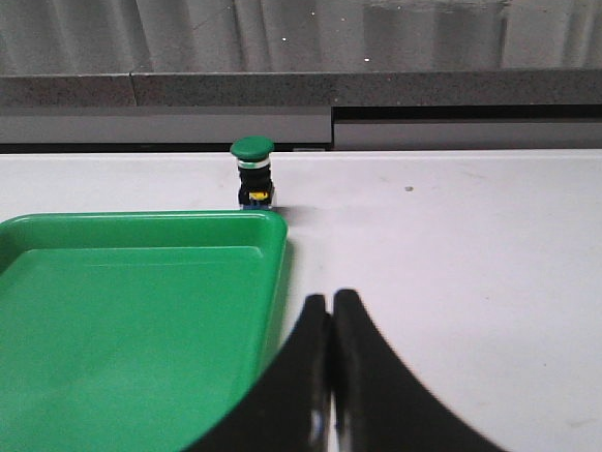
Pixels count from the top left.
Prompt: gripper has to go left to reach the round green cap? Return a boolean.
Response: True

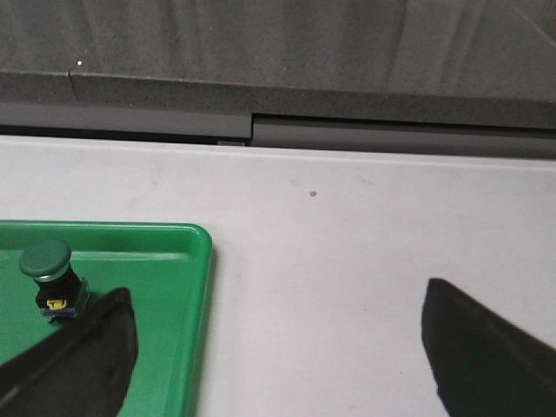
Prompt: gripper has to go left to reach the round green cap? Return a boolean.
Response: True

